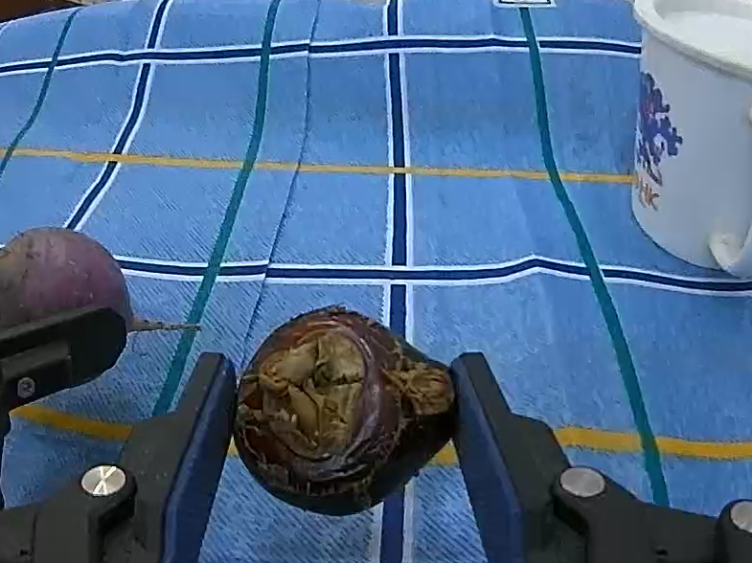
Looking at the brown fruit, how wide is it? Tell me briefly.
=> 3.9 cm wide.
